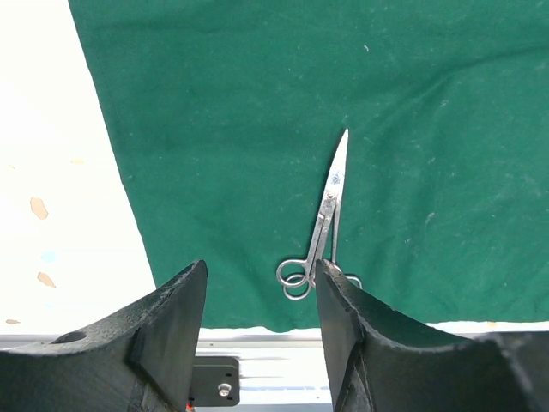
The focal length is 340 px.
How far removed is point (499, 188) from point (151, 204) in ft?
0.838

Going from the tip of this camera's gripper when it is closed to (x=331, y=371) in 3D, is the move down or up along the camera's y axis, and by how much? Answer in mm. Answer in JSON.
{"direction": "down", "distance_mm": 28}

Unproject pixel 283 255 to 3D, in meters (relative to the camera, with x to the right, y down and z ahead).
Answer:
(0.003, 0.037, 0.266)

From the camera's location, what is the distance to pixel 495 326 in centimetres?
32.0

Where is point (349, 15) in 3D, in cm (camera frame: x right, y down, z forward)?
(3.9, -10.9, 18.7)

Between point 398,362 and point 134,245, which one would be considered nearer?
point 398,362

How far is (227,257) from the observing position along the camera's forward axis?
0.265 meters

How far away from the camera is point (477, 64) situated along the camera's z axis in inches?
7.94

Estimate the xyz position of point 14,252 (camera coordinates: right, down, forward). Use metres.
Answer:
(-0.210, 0.035, 0.261)

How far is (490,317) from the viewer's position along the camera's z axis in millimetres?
310

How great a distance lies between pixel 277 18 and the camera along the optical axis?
18.7 cm

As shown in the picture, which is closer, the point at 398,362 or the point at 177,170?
the point at 398,362

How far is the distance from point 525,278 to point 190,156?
298mm

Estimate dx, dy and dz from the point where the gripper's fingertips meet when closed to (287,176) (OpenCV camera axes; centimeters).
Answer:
(1.4, -4.7, 8.6)

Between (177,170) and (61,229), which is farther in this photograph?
(61,229)

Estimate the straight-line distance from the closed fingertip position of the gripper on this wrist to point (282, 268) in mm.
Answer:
127

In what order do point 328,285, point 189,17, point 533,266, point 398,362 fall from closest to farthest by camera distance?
point 398,362 → point 328,285 → point 189,17 → point 533,266

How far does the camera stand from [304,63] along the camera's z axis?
0.651 ft

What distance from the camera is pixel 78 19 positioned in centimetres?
18.4

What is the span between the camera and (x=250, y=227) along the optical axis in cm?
25.3

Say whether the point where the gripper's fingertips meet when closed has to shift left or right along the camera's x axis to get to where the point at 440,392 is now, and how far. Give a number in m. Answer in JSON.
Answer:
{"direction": "right", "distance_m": 0.030}

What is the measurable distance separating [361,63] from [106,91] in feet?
0.511

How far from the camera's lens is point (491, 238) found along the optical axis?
0.874 feet

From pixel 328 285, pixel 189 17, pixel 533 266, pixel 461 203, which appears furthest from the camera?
pixel 533 266

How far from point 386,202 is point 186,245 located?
155mm

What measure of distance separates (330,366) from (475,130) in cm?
19.1

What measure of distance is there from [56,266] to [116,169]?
0.109 meters
